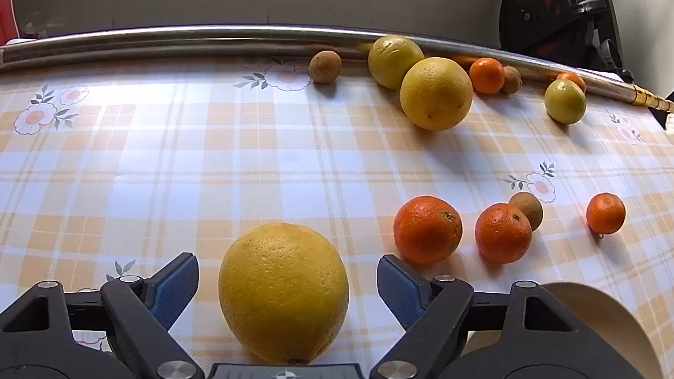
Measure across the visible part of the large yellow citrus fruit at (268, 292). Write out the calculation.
Physical size ~ 4.9 cm
Endpoints: (218, 292), (349, 292)
Size in pixels = 349 - 218 = 131 px
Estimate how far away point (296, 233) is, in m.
0.141
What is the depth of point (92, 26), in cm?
123.5
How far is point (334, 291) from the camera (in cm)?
13.0
